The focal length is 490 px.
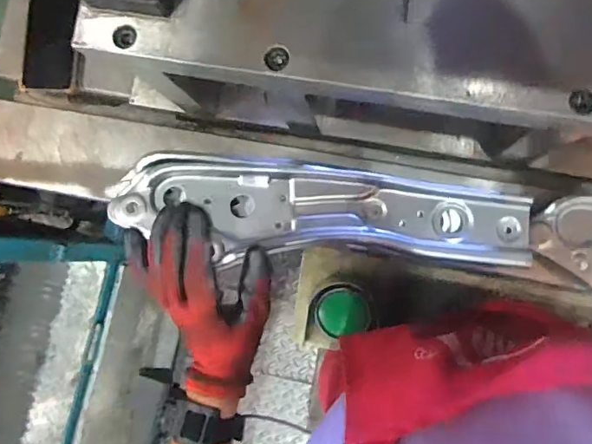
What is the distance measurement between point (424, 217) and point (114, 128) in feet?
1.36

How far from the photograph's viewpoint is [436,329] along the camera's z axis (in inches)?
22.50

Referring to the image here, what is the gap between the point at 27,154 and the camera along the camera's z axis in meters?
0.69

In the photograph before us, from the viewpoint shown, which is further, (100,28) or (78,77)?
(78,77)

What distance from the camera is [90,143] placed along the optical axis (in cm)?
66.4

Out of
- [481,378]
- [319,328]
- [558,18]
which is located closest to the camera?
[481,378]

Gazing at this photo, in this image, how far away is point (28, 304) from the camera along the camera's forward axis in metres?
1.00

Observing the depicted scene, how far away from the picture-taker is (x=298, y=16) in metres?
0.41

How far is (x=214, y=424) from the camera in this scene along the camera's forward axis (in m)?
0.42

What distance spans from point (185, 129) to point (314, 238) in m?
0.26

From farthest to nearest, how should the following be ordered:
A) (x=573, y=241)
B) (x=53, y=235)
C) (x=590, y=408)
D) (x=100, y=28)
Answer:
(x=53, y=235), (x=573, y=241), (x=100, y=28), (x=590, y=408)

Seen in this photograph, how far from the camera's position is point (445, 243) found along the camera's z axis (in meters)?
0.51

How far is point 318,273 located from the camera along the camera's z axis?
24.89 inches

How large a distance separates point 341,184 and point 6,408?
2.820ft

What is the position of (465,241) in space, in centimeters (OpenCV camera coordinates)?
(17.7, 2.0, 50.8)

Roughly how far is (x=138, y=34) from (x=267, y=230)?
22.3cm

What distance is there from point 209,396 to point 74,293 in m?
0.70

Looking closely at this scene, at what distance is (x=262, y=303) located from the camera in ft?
1.35

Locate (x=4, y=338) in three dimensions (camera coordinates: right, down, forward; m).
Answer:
(-0.564, 0.226, 0.987)

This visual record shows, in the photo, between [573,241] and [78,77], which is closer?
[573,241]

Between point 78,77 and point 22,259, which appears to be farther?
point 22,259

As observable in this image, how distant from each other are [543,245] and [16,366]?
38.18 inches

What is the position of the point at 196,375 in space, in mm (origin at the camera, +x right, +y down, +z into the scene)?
(-88, 135, 444)
